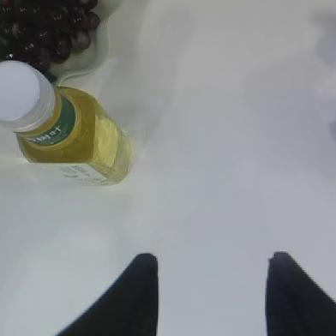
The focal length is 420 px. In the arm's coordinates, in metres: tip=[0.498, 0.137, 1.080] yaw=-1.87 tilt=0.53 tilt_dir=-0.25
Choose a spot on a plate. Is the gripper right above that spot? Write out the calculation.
Plate: pixel (90, 55)
Spot straight below the gripper: (216, 251)
Offset right in the picture ≈ -0.134 m
Offset up in the picture ≈ 0.204 m
Picture right, in the arm's axes = (cos(yaw), sin(yaw)) = (cos(-1.87), sin(-1.87)) = (-0.295, -0.956)
Picture up, in the arm's axes = (-sin(yaw), cos(yaw)) = (0.956, -0.295)
Move = offset right × picture right + offset up × picture up = -0.134 × (-0.295, -0.956) + 0.204 × (0.956, -0.295) = (0.235, 0.068) m
Goal = tip + move = (0.498, 0.137) + (0.235, 0.068) = (0.733, 0.205) m
Distance to move = √(0.235² + 0.068²) = 0.245 m
Lined up (within 0.02 m)? 0.245 ≥ 0.02, so no
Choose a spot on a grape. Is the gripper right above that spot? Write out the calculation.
Grape: pixel (44, 17)
Spot straight below the gripper: (216, 251)
Offset right in the picture ≈ -0.164 m
Offset up in the picture ≈ 0.220 m
Picture right, in the arm's axes = (cos(yaw), sin(yaw)) = (cos(-1.87), sin(-1.87)) = (-0.295, -0.956)
Picture up, in the arm's axes = (-sin(yaw), cos(yaw)) = (0.956, -0.295)
Move = offset right × picture right + offset up × picture up = -0.164 × (-0.295, -0.956) + 0.220 × (0.956, -0.295) = (0.259, 0.092) m
Goal = tip + move = (0.498, 0.137) + (0.259, 0.092) = (0.757, 0.229) m
Distance to move = √(0.259² + 0.092²) = 0.275 m
Lined up (within 0.02 m)? 0.275 ≥ 0.02, so no
